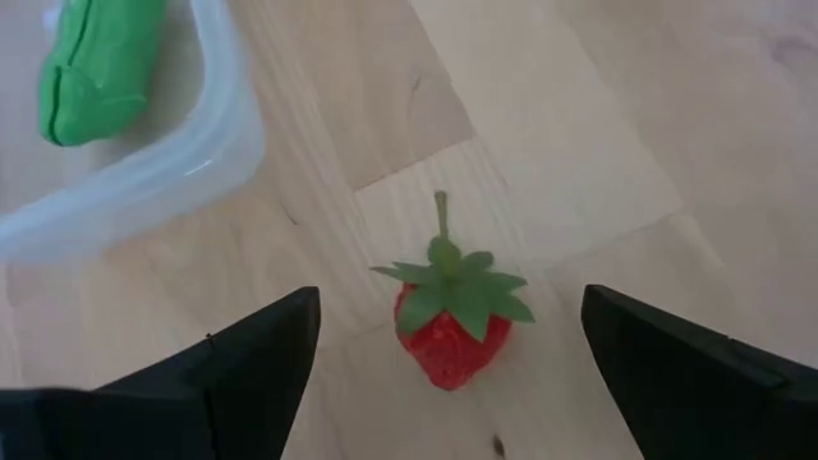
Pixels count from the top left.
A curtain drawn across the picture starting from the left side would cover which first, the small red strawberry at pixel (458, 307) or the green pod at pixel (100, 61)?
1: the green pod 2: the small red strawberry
1: the green pod
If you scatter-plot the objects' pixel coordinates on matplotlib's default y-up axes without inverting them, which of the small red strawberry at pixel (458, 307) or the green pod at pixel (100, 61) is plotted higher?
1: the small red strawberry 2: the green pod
1: the small red strawberry
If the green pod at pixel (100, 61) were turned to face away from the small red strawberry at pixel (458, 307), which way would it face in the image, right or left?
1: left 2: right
1: left
